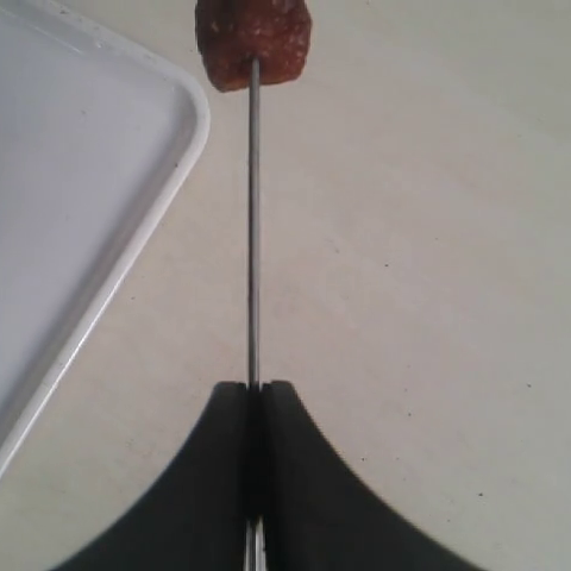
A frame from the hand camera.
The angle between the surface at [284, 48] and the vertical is 42 deg.
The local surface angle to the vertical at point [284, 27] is 57 deg.
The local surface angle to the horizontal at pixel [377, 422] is 0 deg.
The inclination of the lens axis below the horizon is 82 deg.
